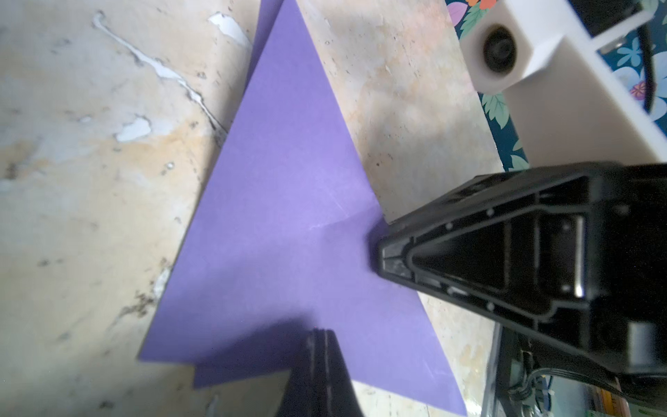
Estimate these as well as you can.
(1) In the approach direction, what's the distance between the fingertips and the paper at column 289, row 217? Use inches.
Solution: 1.1
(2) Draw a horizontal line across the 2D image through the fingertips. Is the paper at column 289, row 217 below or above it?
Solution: above
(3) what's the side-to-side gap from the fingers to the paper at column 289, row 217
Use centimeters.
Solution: 1.5 to the left
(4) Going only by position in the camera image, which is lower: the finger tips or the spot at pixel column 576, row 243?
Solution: the finger tips
